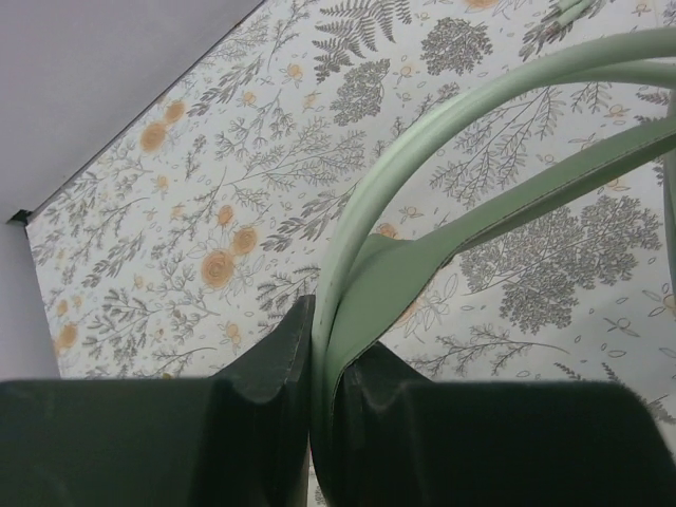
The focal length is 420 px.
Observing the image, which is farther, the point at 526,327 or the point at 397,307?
the point at 526,327

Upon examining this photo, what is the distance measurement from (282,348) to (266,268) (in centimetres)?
30.1

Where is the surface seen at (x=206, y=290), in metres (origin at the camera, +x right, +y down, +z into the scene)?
(-0.124, 0.034, 0.417)

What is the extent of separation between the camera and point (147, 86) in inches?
20.25

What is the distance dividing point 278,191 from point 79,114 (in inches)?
11.80

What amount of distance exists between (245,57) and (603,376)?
1.484 ft

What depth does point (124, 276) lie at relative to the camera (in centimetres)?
46.8

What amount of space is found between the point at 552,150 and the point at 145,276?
16.24 inches

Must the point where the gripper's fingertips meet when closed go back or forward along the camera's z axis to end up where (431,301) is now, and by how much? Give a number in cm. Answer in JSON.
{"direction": "forward", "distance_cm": 17.7}

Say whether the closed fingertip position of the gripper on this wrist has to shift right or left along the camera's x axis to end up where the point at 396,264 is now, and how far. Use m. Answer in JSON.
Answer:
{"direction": "right", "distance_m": 0.018}

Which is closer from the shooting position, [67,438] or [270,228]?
[67,438]

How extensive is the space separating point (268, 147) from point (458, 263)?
22.3cm

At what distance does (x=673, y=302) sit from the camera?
0.868 feet

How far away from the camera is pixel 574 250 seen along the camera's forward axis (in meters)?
0.293

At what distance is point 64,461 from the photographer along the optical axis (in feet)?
0.099

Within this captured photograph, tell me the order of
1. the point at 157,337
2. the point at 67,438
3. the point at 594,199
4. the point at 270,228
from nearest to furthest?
the point at 67,438 → the point at 594,199 → the point at 270,228 → the point at 157,337

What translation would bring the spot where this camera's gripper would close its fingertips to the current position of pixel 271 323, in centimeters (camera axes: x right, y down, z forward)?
(-5.1, 4.3, 23.0)

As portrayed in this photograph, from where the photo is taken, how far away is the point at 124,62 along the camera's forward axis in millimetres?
480

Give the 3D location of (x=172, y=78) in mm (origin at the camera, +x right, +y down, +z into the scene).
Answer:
(-199, -226, 521)

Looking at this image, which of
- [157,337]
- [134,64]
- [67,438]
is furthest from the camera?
[134,64]

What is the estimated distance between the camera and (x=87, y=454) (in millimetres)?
30

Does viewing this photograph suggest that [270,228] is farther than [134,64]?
No

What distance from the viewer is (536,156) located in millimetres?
317

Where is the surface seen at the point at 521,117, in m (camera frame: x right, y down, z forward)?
(0.152, -0.111, 0.327)

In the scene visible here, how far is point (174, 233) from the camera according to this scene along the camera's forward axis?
0.450m

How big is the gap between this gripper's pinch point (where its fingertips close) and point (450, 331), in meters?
0.195

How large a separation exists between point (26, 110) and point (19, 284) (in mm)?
228
